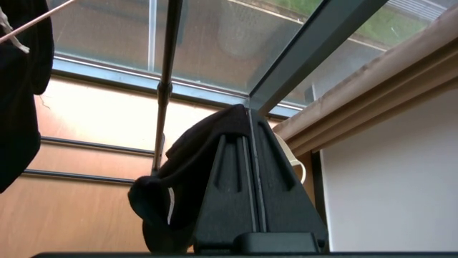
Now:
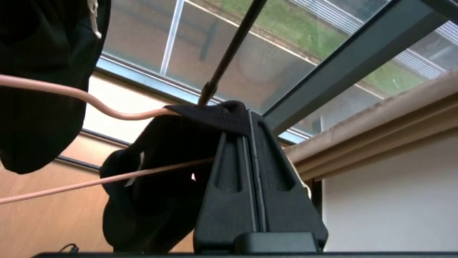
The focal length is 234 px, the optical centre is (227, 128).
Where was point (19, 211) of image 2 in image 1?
[15, 232]
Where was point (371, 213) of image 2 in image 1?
[371, 180]
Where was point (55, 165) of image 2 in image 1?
[42, 182]
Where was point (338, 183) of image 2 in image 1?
[335, 153]
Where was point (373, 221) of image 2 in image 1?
[373, 188]
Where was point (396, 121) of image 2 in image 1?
[386, 83]
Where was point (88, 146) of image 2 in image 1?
[73, 156]
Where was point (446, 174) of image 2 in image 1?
[443, 132]
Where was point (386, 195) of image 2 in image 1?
[384, 160]
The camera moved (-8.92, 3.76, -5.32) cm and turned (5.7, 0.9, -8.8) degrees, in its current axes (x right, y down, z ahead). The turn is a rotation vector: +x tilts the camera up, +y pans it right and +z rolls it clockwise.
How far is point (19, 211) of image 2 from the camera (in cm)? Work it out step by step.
Same point in image 1: (15, 232)
Lens distortion: small
Corrected for the turn = (15, 232) rotated by (-5.7, -0.9, 8.8) degrees = (-18, 226)
Parallax in x = -18 - 19 = -37 px
Pixels from centre = -18 - 227 = -245 px
Depth = (focal length * move right - pixels from centre * move ahead) / parallax = (234 * (-8.92) - (-245) * (-5.32)) / (-37) = (-2087.28 - 1303.4) / (-37) = -3390.68 / (-37) = 91.6 cm
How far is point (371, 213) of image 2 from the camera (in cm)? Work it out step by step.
Same point in image 1: (371, 180)
Lens distortion: small
Corrected for the turn = (371, 180) rotated by (-5.7, -0.9, 8.8) degrees = (359, 226)
Parallax in y = 226 - 213 = 13 px
Pixels from centre = 226 - 128 = 98 px
Depth = (focal length * move down - pixels from centre * move ahead) / parallax = (234 * 3.76 - 98 * (-5.32)) / 13 = (879.84 - (-521.36)) / 13 = 1401.2 / 13 = 107.8 cm
